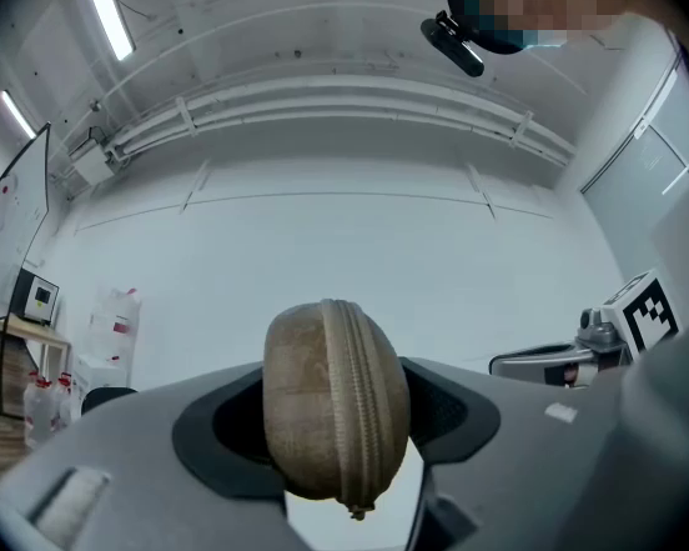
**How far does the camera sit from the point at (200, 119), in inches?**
In this image, the depth of the point at (200, 119) is roughly 39.4 inches.

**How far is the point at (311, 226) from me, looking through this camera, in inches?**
The camera is separated from the point at (311, 226) by 42.9 inches.

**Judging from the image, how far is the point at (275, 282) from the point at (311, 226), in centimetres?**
A straight line from the point at (275, 282) to the point at (311, 226) would be 39.7 centimetres long.

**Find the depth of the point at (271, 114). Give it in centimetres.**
Relative to the camera, the point at (271, 114) sits at a depth of 108.4 centimetres.

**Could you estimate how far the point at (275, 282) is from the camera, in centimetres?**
The point at (275, 282) has a depth from the camera of 94.5 centimetres.

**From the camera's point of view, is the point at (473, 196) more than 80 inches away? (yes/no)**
no

